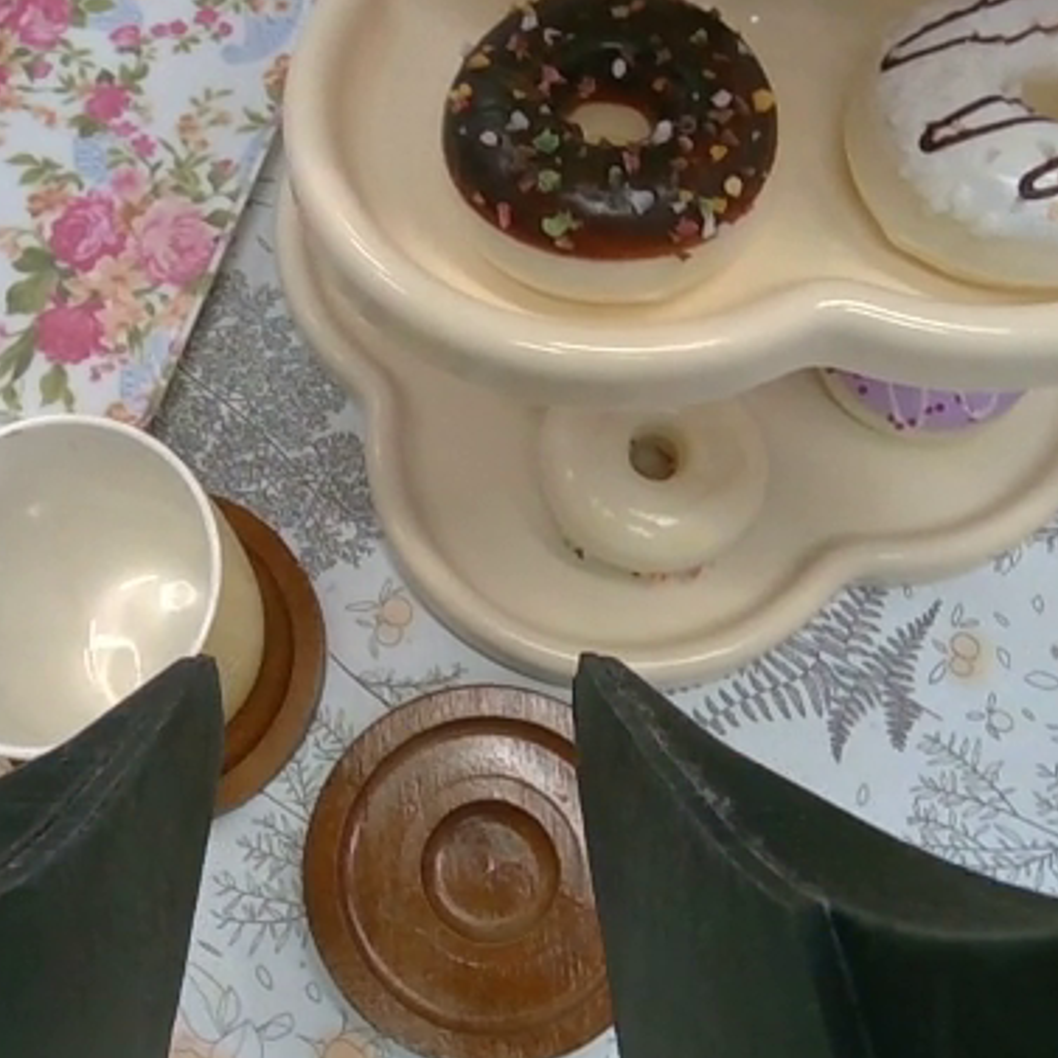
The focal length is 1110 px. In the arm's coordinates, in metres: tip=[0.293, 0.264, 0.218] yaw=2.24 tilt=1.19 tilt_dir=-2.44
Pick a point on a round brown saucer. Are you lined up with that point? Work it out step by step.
Round brown saucer: at (444, 848)
Spot straight below the gripper: (455, 804)
Gap right in the image ≈ -0.004 m
Gap up in the image ≈ -0.013 m
Image right, in the arm's axes = (cos(yaw), sin(yaw)) = (cos(2.24), sin(2.24)) = (-0.620, 0.784)
Image up, in the arm's axes = (-sin(yaw), cos(yaw)) = (-0.784, -0.620)
Move = gap right · image right + gap up · image up = -0.004 · (-0.620, 0.784) + (-0.013) · (-0.784, -0.620) = (0.013, 0.005) m
New position = tip + move = (0.293, 0.264) + (0.013, 0.005) = (0.306, 0.269) m
Distance to move = √(0.013² + 0.005²) = 0.014 m
Lined up (within 0.02 m)? 0.014 < 0.02, so yes
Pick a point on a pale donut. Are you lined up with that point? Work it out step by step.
Pale donut: at (1042, 127)
Spot straight below the gripper: (455, 804)
Gap right in the image ≈ 0.116 m
Gap up in the image ≈ 0.106 m
Image right, in the arm's axes = (cos(yaw), sin(yaw)) = (cos(2.24), sin(2.24)) = (-0.620, 0.784)
Image up, in the arm's axes = (-sin(yaw), cos(yaw)) = (-0.784, -0.620)
Move = gap right · image right + gap up · image up = 0.116 · (-0.620, 0.784) + 0.106 · (-0.784, -0.620) = (-0.155, 0.025) m
New position = tip + move = (0.293, 0.264) + (-0.155, 0.025) = (0.138, 0.289) m
Distance to move = √((-0.155)² + 0.025²) = 0.157 m
Lined up (within 0.02 m)? 0.157 ≥ 0.02, so no
